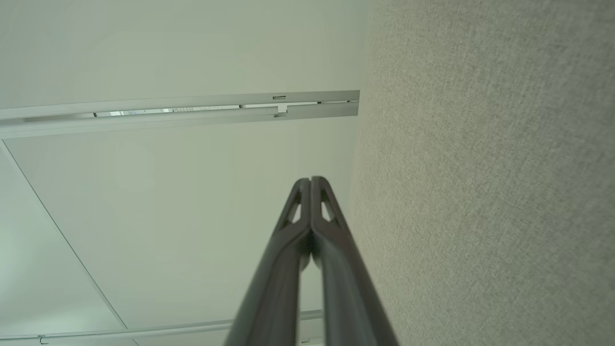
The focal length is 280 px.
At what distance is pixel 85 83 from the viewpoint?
634mm

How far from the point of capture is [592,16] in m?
0.106

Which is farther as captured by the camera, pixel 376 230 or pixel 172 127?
pixel 172 127

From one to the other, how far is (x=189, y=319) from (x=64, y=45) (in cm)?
109.5

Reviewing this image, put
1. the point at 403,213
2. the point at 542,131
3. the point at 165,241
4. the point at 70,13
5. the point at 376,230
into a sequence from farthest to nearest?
the point at 165,241 > the point at 70,13 > the point at 376,230 > the point at 403,213 > the point at 542,131

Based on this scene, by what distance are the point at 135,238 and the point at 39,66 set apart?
1.823 ft

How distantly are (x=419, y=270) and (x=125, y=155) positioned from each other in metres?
0.786

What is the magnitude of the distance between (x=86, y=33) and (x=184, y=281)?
85.8cm

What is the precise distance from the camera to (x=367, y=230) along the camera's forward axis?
15.61 inches

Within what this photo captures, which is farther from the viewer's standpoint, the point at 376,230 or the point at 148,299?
the point at 148,299

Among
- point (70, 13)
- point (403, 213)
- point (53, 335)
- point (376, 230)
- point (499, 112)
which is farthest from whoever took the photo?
point (53, 335)

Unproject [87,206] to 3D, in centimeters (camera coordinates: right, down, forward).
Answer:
(-65.6, 10.0, 81.1)

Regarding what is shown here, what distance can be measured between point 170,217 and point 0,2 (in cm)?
65.1

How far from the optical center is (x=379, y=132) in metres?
0.333

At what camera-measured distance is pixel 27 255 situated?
2.836 ft

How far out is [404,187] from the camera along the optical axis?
0.273 m

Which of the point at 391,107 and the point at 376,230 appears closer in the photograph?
the point at 391,107

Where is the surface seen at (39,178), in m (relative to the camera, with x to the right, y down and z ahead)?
(-0.744, 0.015, 0.738)

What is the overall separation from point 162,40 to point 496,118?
0.694 metres

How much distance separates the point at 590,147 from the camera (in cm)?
11.4

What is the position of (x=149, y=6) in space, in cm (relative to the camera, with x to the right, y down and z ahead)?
(-34.6, -36.3, 58.0)

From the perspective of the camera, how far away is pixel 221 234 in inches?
37.82

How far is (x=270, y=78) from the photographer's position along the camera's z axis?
71.6cm
